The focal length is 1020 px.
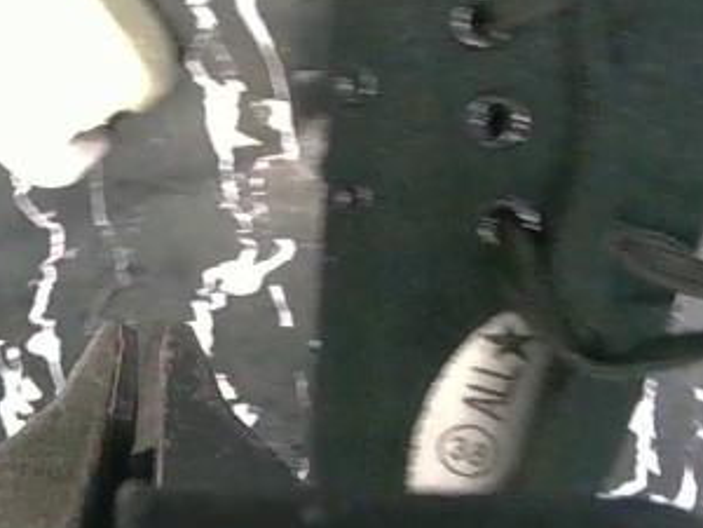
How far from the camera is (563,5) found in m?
0.158

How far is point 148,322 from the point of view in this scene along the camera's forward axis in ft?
0.818

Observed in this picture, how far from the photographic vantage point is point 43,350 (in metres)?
0.256

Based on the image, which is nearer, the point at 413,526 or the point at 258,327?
the point at 413,526

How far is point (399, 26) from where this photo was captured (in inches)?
6.74

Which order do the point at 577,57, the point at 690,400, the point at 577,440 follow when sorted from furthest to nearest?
the point at 690,400, the point at 577,440, the point at 577,57

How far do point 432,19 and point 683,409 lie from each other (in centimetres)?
12.4

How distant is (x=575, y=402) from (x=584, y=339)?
3.1 centimetres

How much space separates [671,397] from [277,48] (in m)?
0.120

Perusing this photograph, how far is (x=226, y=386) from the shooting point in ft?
0.837

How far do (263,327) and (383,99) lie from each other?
3.44 inches

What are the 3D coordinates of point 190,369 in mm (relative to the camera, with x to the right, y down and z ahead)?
(-19, 12, 119)

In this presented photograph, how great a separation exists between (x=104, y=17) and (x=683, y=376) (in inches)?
5.94

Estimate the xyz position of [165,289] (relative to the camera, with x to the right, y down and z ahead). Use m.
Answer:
(-0.046, 0.006, 0.245)

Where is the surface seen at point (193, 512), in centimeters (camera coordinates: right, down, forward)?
(-0.5, 0.8, 3.4)

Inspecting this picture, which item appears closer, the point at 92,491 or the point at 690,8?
the point at 92,491

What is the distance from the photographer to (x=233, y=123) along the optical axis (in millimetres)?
226

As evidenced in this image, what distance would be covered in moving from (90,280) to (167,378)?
0.140m

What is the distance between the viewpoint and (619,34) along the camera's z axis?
0.161 meters

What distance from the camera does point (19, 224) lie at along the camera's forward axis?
241 mm

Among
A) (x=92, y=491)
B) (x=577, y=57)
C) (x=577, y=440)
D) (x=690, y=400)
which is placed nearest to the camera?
(x=92, y=491)

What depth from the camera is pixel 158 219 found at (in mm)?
237

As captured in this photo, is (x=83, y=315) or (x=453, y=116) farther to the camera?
(x=83, y=315)
